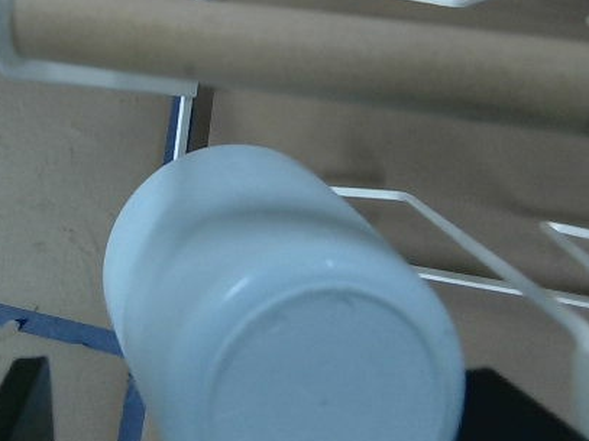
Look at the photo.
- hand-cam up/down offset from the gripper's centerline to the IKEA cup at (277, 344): up: 2.6 centimetres
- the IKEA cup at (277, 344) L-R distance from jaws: right: 0.1 centimetres
